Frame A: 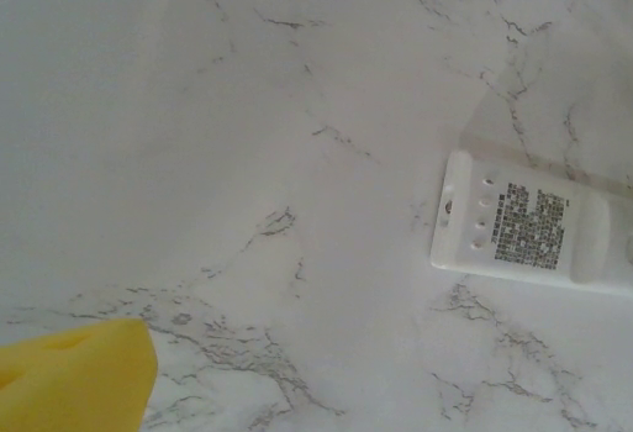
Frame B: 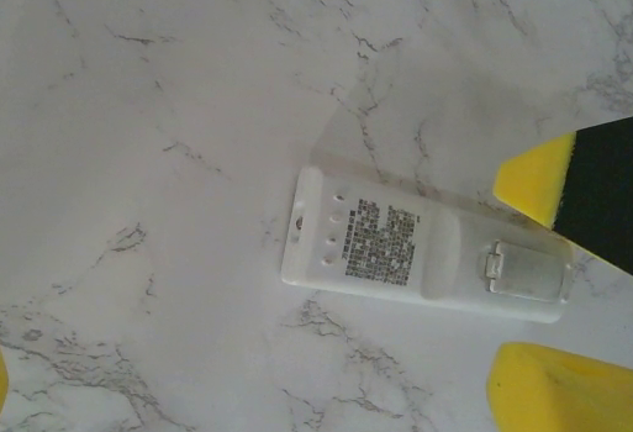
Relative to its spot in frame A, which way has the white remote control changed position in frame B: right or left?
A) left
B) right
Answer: A) left
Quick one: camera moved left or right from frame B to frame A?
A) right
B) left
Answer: B) left
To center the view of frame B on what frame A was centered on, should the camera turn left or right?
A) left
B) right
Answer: A) left
